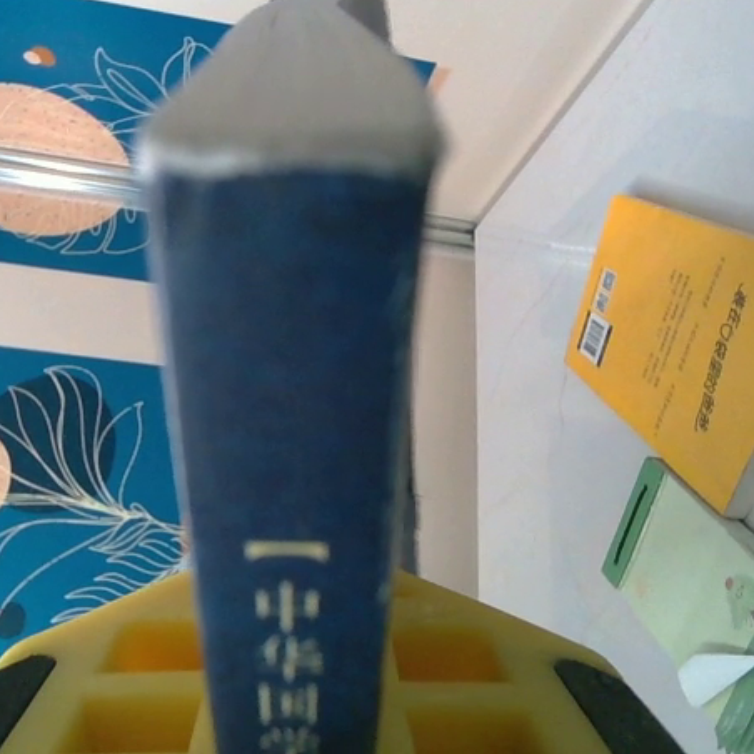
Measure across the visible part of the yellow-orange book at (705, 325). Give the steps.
True size ≈ 14.1 cm
Endpoints: (662, 457), (737, 232)
Apparent size = √((737 − 662)² + (457 − 232)²) = 237 px
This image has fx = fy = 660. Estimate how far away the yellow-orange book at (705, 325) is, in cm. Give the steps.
Distance = focal length × true size ÷ apparent size = 660 × 14.1 ÷ 237 = 39.3 cm
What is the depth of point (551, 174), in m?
0.640
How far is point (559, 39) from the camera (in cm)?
59.3
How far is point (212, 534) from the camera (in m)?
0.046
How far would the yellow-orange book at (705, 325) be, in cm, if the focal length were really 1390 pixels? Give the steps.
Distance = focal length × true size ÷ apparent size = 1390 × 14.1 ÷ 237 = 82.7 cm
